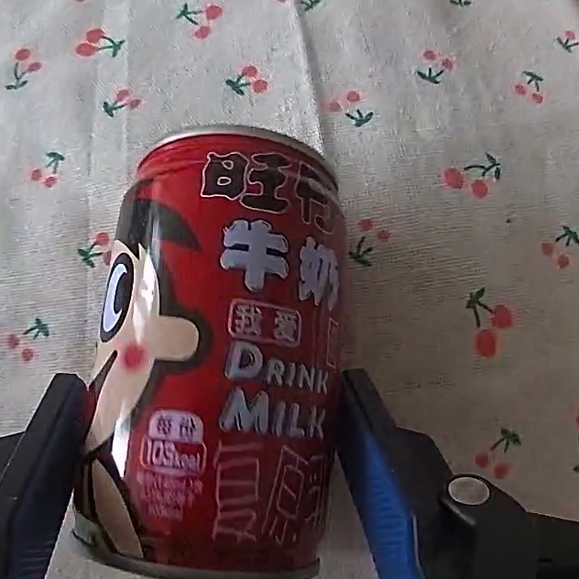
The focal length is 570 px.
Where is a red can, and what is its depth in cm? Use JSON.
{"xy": [215, 380], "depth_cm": 9.0}
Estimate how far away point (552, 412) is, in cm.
12.6
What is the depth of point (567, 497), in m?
0.118
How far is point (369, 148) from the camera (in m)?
0.155
